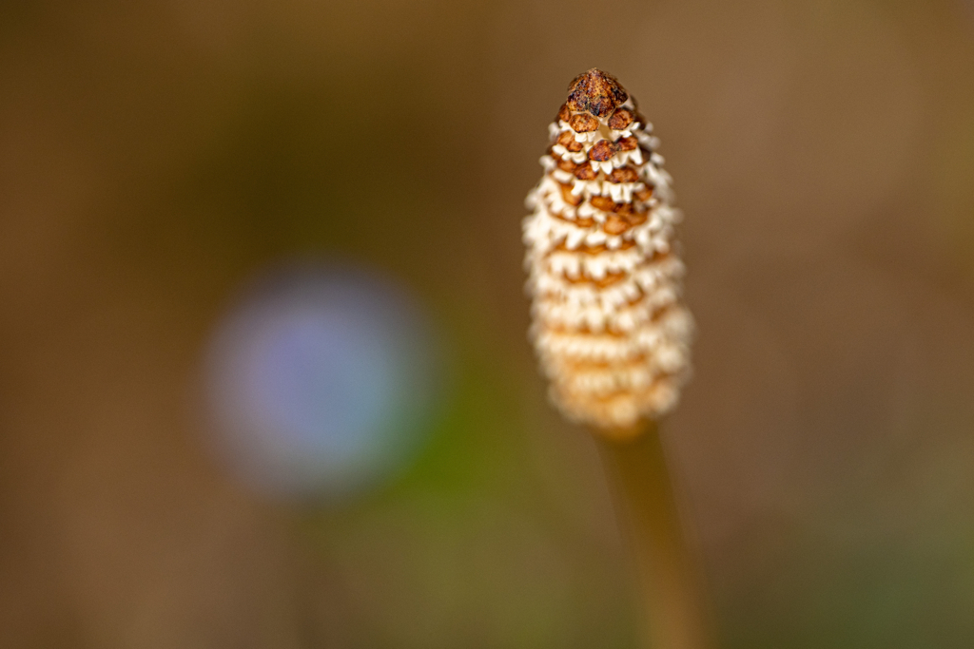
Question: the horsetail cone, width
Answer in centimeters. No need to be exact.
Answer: My estimate is 1 cm.

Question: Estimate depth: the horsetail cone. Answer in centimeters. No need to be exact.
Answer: Approximately 9 cm.

